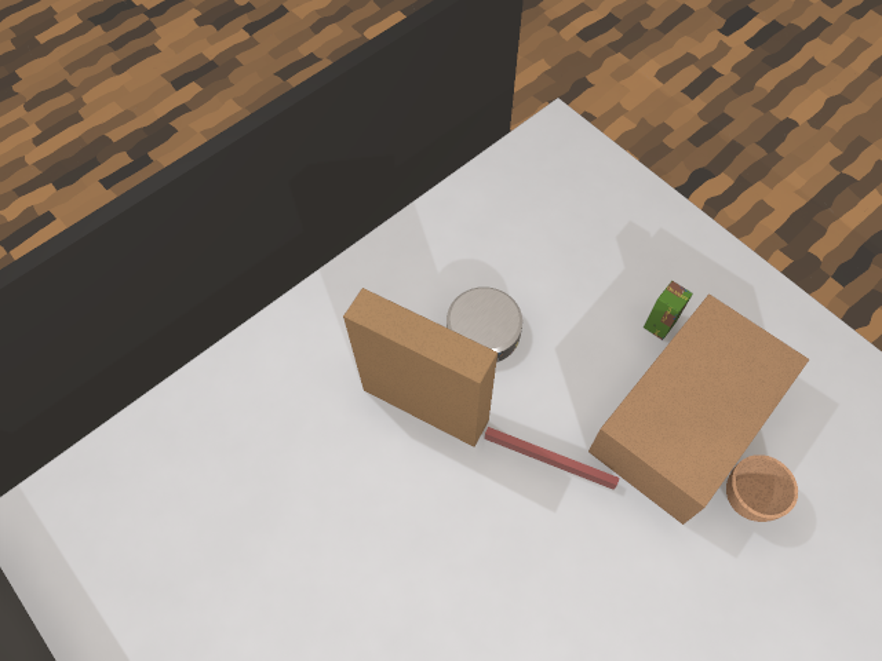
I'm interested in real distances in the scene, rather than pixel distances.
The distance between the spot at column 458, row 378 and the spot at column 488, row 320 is 7.3 inches.
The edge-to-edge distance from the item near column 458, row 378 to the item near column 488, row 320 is 2.0 inches.
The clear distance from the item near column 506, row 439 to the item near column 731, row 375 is 0.3 inches.
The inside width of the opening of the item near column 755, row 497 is 2.2 inches.
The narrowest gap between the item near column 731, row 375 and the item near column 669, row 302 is 0.5 inches.
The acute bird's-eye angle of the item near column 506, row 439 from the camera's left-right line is 23°.
